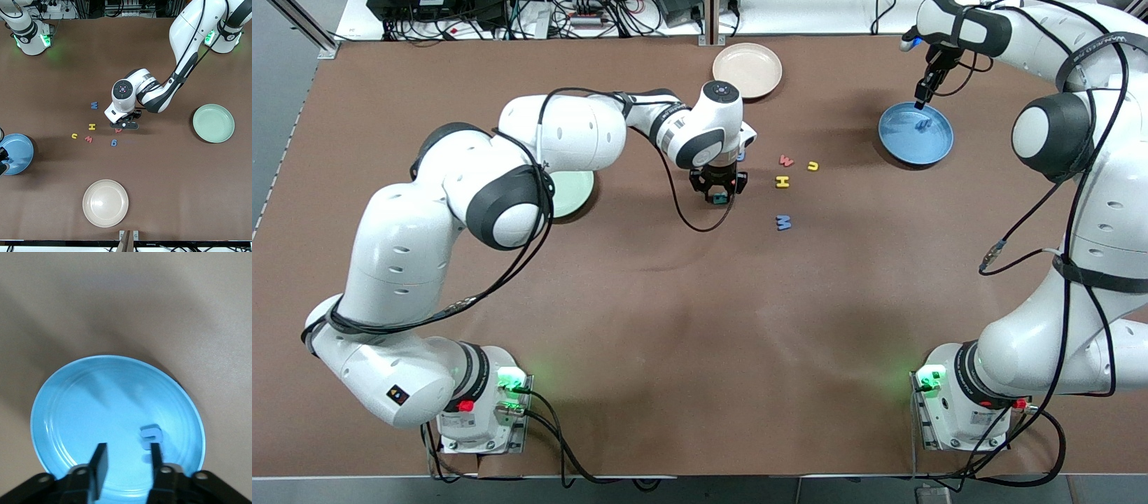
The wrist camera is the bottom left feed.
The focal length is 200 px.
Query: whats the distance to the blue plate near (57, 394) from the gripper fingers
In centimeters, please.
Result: The fingertips are 11.7 cm from the blue plate near (57, 394).
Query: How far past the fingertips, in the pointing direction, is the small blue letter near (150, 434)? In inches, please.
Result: Around 2.7 in to go.
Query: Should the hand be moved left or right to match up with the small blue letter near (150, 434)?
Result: Right, judging by the image.
